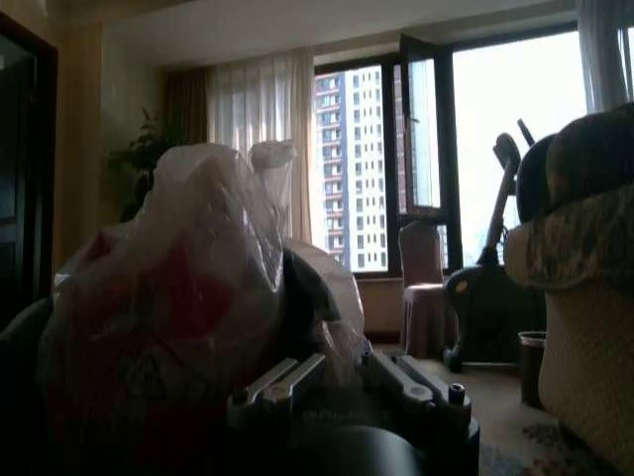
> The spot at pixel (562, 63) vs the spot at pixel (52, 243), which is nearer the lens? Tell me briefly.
Closer: the spot at pixel (52, 243)
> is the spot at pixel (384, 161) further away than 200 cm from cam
Yes
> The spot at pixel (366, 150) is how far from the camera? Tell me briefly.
347 cm, roughly.
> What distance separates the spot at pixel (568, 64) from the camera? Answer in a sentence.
It's 310 cm away.
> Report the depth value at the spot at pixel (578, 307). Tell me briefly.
Estimated at 112 cm.
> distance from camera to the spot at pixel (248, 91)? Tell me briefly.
Close to 359 cm.
